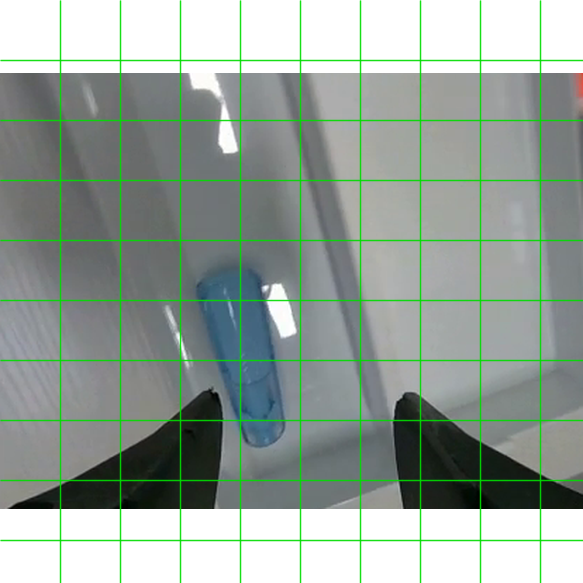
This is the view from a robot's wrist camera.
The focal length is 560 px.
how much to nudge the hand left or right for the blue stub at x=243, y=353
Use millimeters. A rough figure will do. 28 left
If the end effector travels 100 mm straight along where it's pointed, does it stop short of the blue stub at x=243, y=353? no
